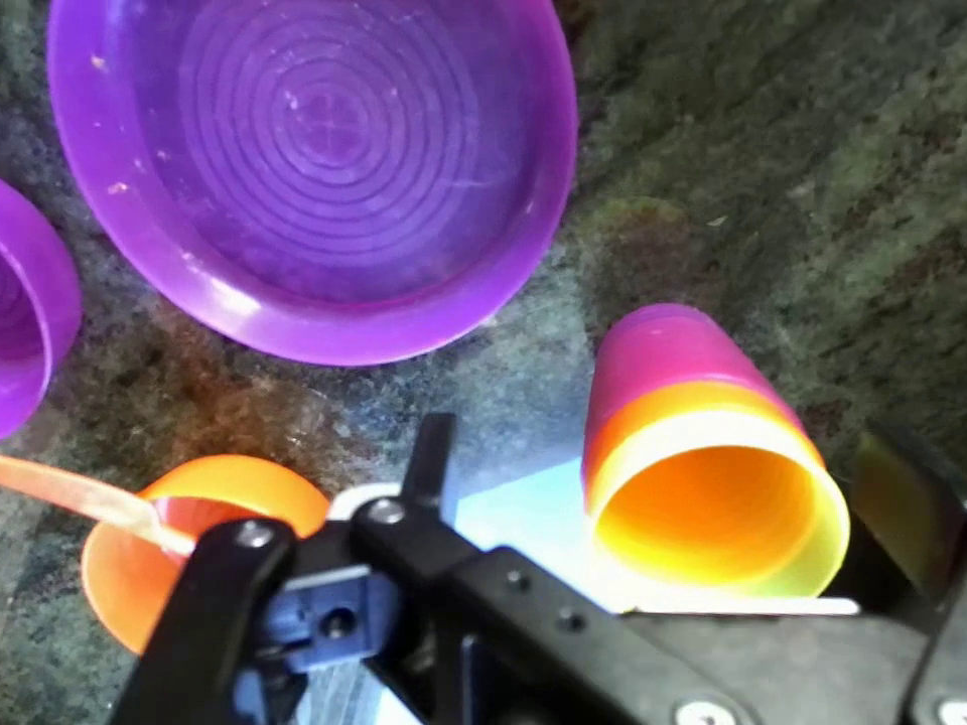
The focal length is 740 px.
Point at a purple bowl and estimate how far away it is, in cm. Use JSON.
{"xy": [320, 144], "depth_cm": 28.2}
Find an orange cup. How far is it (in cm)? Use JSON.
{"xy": [222, 489], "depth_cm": 31.4}
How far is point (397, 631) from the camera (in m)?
0.12
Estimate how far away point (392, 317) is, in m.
0.31
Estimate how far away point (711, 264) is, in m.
0.30
